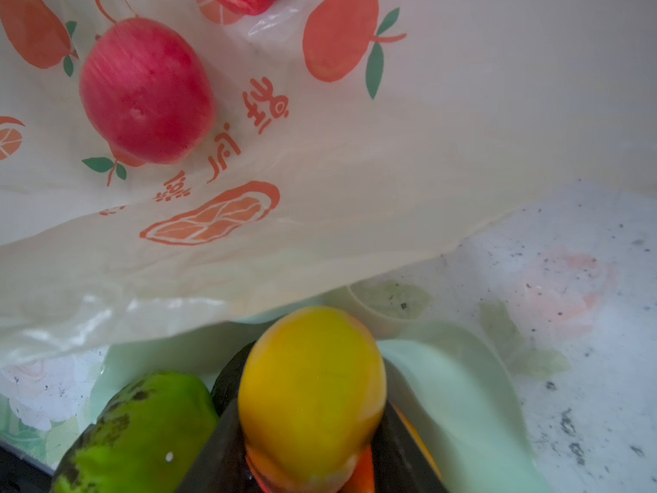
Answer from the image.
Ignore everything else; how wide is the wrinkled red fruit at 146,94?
5.8 centimetres
